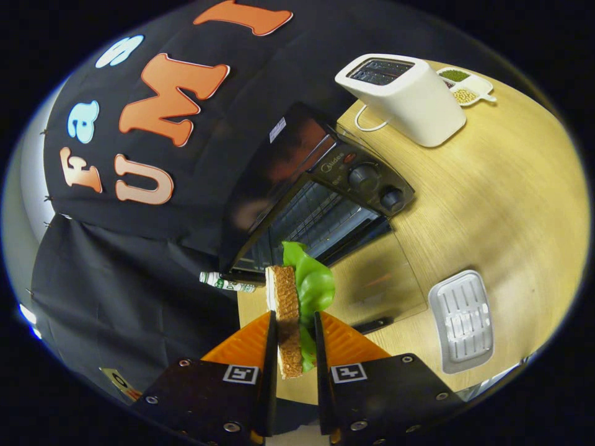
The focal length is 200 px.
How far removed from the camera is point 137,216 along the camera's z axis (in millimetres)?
750

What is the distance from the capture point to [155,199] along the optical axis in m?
0.71

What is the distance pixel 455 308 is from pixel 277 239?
0.39 m

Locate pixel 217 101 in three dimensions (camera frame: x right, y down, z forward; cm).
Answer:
(-22.6, -40.3, 44.9)

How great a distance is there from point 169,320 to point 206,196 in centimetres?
69.6

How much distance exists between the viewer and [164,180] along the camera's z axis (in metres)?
0.64

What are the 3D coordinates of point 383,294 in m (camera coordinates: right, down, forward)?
(0.138, 0.129, 0.283)

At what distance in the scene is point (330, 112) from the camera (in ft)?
1.73

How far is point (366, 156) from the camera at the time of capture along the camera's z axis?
195mm

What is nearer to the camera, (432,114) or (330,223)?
(432,114)

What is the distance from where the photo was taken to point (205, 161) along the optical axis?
618 millimetres

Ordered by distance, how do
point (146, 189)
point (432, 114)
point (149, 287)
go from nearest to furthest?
1. point (432, 114)
2. point (146, 189)
3. point (149, 287)

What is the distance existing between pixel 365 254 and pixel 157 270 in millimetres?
965

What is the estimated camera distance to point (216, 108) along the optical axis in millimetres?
467

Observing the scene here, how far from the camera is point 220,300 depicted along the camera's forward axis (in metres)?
0.88

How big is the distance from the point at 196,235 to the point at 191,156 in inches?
20.22

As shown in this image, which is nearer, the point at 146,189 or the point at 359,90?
the point at 359,90

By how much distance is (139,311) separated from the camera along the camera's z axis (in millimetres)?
659

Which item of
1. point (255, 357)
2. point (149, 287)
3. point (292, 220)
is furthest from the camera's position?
point (149, 287)

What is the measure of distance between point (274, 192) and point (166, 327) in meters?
0.96

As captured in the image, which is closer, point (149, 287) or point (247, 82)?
point (247, 82)

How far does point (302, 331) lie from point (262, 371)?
67 millimetres

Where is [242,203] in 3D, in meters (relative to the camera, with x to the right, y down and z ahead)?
(-0.094, -0.039, 0.340)
